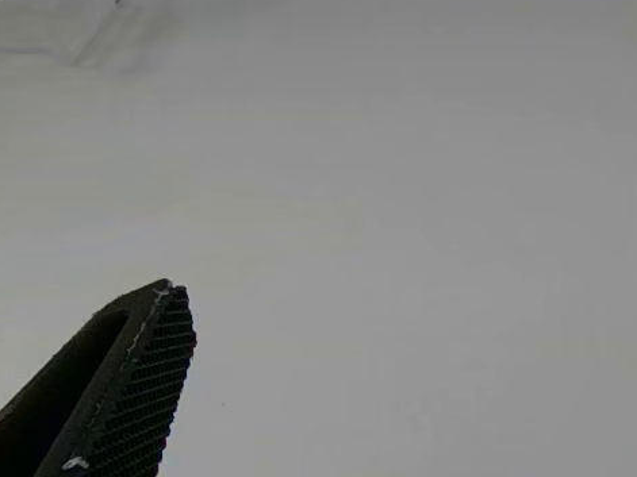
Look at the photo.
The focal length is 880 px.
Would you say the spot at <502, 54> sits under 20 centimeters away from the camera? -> No.
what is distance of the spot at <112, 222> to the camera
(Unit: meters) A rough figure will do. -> The camera is 0.40 meters from the spot at <112, 222>.
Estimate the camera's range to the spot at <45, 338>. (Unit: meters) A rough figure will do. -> It's 0.35 meters away.
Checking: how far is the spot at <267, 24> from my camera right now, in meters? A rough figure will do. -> Somewhere near 0.55 meters.
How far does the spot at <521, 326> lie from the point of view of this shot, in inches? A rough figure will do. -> The depth is 13 inches.
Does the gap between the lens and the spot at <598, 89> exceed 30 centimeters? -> Yes.
